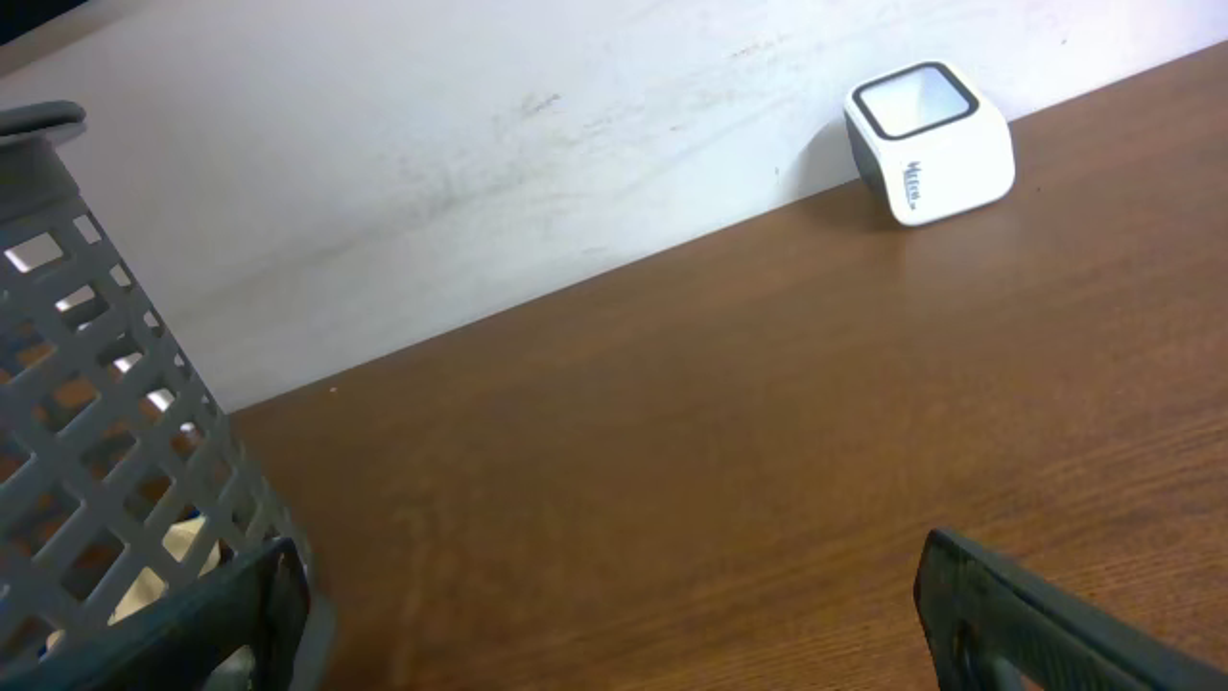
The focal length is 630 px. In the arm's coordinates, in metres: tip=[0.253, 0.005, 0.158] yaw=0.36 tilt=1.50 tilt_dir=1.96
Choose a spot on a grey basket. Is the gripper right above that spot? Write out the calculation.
Grey basket: pixel (125, 463)
Going straight down, the gripper lands: below the image
Offset right in the image ≈ -0.206 m
Offset up in the image ≈ 0.117 m
Image right, in the arm's axes = (cos(yaw), sin(yaw)) = (cos(0.36), sin(0.36)) = (0.936, 0.352)
Image up, in the arm's axes = (-sin(yaw), cos(yaw)) = (-0.352, 0.936)
Move = offset right * image right + offset up * image up = -0.206 * (0.936, 0.352) + 0.117 * (-0.352, 0.936) = (-0.234, 0.037) m
New position = tip + move = (0.253, 0.005) + (-0.234, 0.037) = (0.019, 0.042) m
Length of the move = sqrt((-0.234)^2 + 0.037^2) = 0.237 m
Lined up (within 0.02 m)? 0.237 >= 0.02, so no
